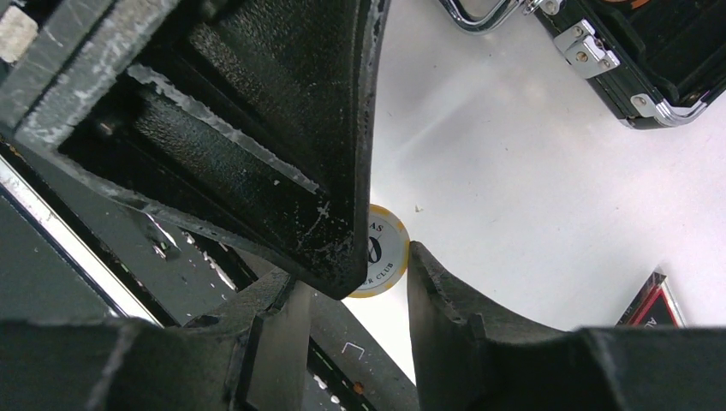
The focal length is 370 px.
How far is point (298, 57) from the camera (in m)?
0.072
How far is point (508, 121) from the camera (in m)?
0.212
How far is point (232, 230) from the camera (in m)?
0.086
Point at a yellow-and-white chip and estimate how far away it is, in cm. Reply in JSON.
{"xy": [381, 251], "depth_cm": 14.6}
